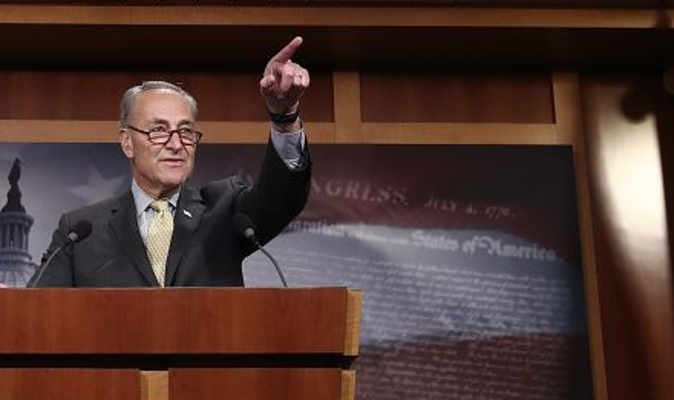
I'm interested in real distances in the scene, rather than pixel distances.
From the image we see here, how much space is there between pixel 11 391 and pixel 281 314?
17.9 inches

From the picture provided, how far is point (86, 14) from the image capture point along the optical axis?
431cm

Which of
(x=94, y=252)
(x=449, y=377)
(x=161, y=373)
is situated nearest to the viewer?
(x=161, y=373)

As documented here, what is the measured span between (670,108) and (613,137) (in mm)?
277

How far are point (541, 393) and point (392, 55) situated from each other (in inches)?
55.8

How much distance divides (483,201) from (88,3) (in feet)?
5.60

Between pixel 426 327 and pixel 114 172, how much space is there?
52.3 inches

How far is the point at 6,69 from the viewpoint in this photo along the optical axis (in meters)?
4.58

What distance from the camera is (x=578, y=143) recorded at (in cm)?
483

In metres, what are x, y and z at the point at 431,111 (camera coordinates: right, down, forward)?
(0.37, -0.36, 4.81)

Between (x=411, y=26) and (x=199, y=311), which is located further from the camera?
(x=411, y=26)

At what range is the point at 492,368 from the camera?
4.49 m

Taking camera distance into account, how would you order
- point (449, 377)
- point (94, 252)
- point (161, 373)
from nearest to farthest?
point (161, 373) < point (94, 252) < point (449, 377)

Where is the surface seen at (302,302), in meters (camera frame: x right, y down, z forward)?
(-0.06, 0.17, 1.92)

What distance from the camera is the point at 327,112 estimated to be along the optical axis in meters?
4.73

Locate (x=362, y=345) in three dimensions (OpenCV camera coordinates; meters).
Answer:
(0.09, 0.53, 4.33)

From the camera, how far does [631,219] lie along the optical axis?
15.7 feet

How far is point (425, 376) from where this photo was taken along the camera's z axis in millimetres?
4448

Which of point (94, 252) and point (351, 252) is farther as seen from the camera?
point (351, 252)

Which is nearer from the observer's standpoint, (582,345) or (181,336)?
(181,336)

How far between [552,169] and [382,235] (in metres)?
0.73

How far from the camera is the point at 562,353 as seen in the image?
4542 mm

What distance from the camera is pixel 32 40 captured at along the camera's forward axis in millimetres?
4387
